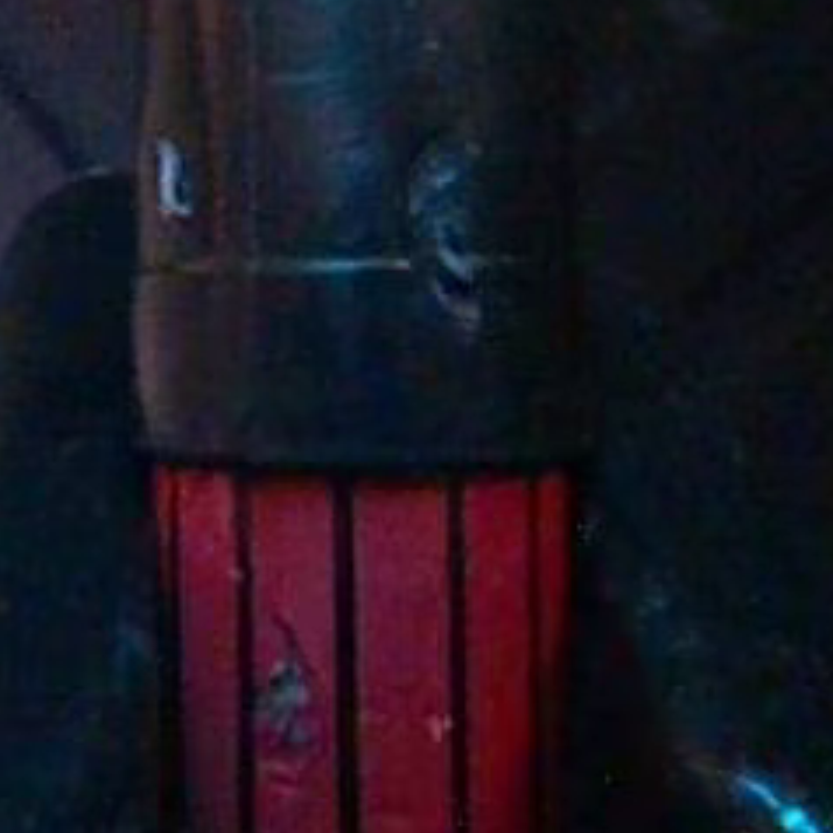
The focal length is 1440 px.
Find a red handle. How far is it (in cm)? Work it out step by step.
Position in the image: (365, 659)
Endpoints: (183, 801), (551, 801)
Span in pixels = 551 - 183 = 368 px
Real span: about 1.6 cm
Distance = focal length * real span / span in pixels = 1440 * 1.6 / 368 = 6.3 cm
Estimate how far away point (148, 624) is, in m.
0.063
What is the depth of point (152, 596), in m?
0.064
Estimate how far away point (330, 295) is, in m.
0.058
